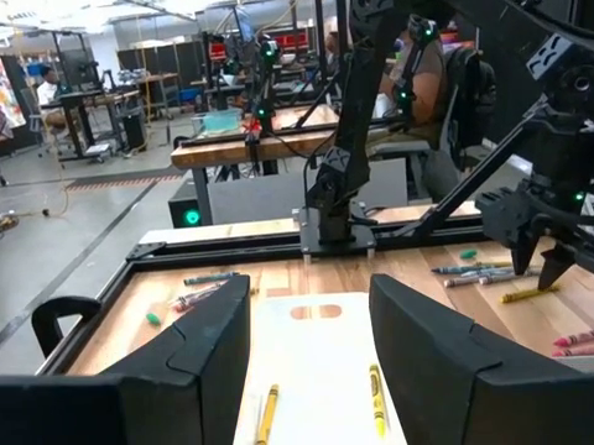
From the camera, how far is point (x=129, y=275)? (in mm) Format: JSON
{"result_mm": 685}
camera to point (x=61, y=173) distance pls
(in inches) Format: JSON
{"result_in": 194.5}
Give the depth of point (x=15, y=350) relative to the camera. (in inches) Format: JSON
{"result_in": 73.9}
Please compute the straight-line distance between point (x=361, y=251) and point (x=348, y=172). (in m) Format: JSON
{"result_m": 0.141}
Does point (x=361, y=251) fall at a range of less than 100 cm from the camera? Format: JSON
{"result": true}
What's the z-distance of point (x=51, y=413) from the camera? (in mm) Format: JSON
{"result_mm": 33}
